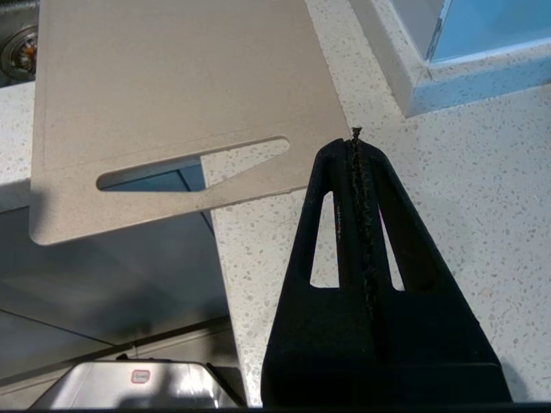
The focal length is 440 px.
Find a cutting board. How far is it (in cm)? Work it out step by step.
Location: (184, 75)
Opposite edges: (37, 84), (332, 84)
Apparent size = 332 - 37 = 295 px
Real size ≈ 26.3 cm
Depth = focal length * real size / apparent size = 440 * 26.3 / 295 = 39.2 cm
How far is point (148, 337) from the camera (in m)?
1.075
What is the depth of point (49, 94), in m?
0.384
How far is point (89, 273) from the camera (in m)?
0.589
